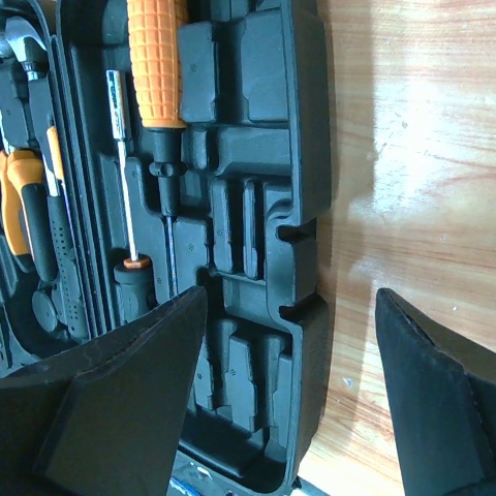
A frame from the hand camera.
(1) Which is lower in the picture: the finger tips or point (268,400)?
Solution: point (268,400)
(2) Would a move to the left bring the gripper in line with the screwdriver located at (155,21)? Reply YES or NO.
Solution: YES
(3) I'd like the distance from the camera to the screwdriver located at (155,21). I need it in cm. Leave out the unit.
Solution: 16.6
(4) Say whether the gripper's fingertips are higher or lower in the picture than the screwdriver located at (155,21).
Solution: lower
